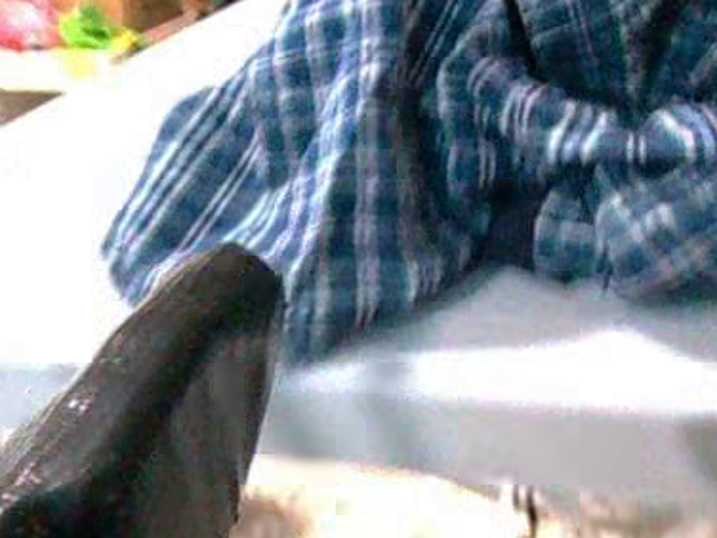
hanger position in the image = No hanger in this image.
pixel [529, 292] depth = 233 mm.
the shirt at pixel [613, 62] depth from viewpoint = 235 mm.
